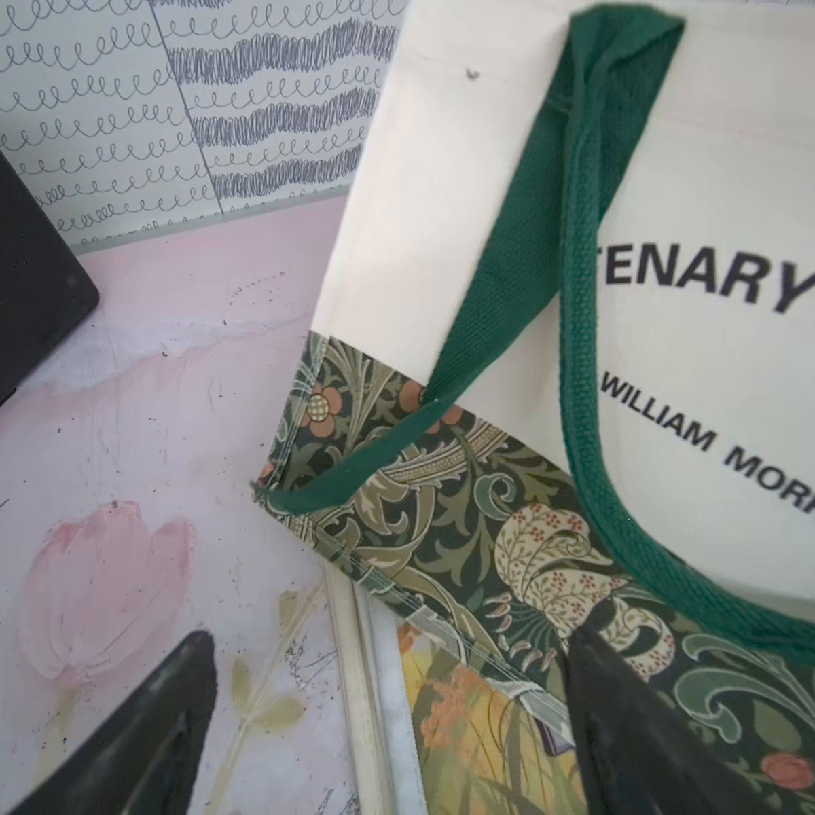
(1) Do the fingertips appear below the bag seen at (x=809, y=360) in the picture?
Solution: Yes.
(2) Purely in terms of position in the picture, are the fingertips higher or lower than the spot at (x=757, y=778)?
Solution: Higher.
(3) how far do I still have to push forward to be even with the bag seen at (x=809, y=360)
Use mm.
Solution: 62
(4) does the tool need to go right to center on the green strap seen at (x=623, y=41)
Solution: Yes.
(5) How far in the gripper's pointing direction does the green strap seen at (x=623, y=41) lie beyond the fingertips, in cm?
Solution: 11.5
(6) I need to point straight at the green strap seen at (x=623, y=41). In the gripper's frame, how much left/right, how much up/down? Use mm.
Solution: right by 74, up by 117
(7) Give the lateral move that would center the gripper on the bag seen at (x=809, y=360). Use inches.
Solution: right by 4.8
